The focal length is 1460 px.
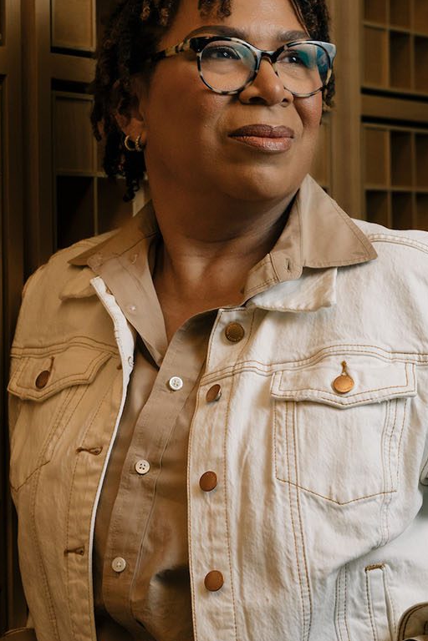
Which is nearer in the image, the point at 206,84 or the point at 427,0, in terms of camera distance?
the point at 206,84

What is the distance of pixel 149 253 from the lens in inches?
72.0

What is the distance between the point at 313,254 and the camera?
1696mm

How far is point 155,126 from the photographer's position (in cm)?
178

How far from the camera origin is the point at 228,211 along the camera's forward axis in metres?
1.75

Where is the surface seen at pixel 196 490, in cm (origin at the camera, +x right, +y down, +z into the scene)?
(-2, 18, 158)

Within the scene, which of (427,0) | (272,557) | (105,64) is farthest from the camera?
(427,0)

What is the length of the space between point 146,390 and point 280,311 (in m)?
0.18

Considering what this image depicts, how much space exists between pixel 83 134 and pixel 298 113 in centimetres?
45

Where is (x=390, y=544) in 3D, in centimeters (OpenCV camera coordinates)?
(20, 26, 167)

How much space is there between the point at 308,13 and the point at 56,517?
69cm

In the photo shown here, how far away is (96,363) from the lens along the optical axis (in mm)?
1747

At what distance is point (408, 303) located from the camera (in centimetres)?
166

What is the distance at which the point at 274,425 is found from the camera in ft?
5.29

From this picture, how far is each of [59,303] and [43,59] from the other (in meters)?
0.37

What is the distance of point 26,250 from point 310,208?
0.43 m

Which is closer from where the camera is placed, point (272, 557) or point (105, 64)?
point (272, 557)

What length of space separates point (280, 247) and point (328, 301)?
90 millimetres

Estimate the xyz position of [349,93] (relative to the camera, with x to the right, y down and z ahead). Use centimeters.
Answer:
(23, -39, 246)

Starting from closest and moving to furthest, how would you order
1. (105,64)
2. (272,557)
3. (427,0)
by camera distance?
(272,557) → (105,64) → (427,0)

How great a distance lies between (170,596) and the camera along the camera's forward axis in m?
1.62

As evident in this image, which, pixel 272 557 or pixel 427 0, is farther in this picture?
pixel 427 0

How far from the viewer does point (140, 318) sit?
1.73 m
